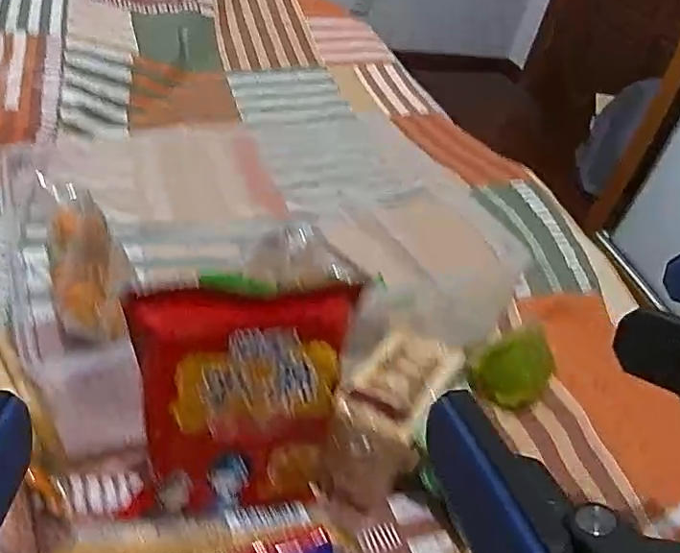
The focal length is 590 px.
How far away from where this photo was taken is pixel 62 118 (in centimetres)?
48.4

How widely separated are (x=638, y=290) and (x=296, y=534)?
4.723 ft

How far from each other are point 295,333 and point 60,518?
114 millimetres

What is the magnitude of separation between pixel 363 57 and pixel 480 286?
0.49 metres

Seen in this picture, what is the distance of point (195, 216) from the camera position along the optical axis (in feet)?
1.35

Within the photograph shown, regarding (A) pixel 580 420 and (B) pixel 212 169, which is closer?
(A) pixel 580 420

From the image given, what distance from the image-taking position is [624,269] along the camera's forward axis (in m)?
1.44

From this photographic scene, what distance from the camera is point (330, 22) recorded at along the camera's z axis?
0.74 metres

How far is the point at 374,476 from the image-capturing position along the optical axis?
243mm

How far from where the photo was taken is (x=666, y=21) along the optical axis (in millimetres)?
1668

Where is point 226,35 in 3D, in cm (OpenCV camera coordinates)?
(-13.2, -29.7, 67.2)

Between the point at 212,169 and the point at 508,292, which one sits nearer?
the point at 508,292

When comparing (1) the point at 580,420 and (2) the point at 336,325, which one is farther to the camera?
(1) the point at 580,420

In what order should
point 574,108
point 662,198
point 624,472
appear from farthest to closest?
point 574,108 > point 662,198 > point 624,472

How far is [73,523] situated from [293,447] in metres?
0.09

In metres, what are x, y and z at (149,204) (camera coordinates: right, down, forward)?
(-0.138, -0.052, 0.411)

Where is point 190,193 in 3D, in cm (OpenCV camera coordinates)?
(-11.6, -6.5, 44.6)

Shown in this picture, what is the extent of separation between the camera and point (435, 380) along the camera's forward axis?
10.20 inches

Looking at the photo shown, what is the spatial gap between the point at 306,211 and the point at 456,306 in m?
0.18

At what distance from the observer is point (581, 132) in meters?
2.11

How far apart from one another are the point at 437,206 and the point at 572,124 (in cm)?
195.3

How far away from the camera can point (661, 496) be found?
0.963 ft

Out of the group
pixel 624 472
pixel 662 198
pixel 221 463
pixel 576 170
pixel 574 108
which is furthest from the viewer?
pixel 574 108
